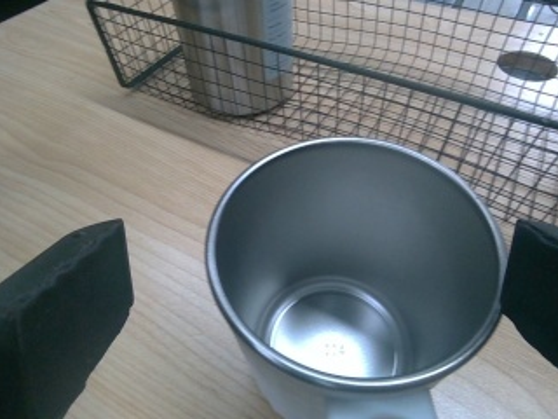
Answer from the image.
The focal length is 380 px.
The distance from the camera to the spot at pixel (149, 301) is 21.3 cm.
In this image, the depth of the cup seen at (323, 262) is roughly 16.1 cm.
Going straight from the spot at pixel (353, 121) to the cup seen at (323, 262) covers 16.8 cm.
The distance from the spot at pixel (147, 152) to the spot at pixel (401, 316) is 22.5 cm.
